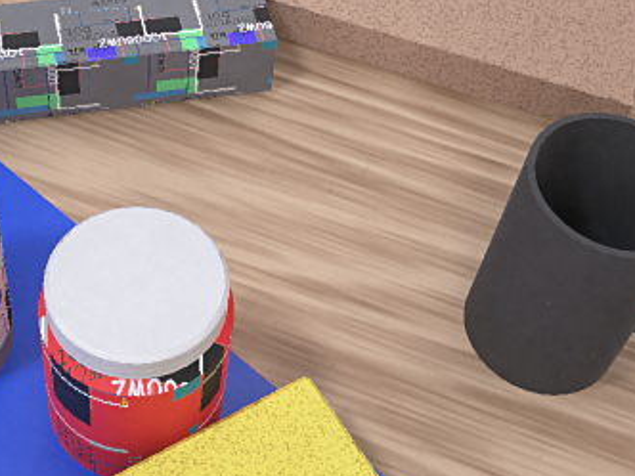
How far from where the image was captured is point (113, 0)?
0.571 meters

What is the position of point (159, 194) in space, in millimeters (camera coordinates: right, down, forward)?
(-76, -21, 558)

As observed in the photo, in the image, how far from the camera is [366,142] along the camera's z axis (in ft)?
1.946

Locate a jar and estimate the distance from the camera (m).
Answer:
[134,335], 0.398 m

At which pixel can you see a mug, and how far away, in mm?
(580, 289), 456 mm

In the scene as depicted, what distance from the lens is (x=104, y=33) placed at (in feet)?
1.829

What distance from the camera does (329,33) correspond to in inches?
24.19

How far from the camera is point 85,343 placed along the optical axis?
0.394m

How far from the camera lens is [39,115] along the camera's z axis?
0.569 meters

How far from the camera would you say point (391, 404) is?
51.1 cm

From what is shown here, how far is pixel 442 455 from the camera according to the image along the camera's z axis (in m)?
0.500
